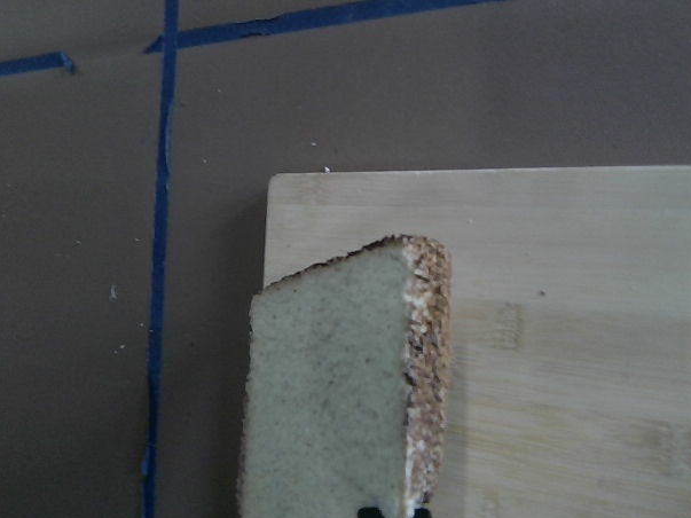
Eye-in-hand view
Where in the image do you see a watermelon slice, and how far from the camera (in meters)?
Watermelon slice not found.
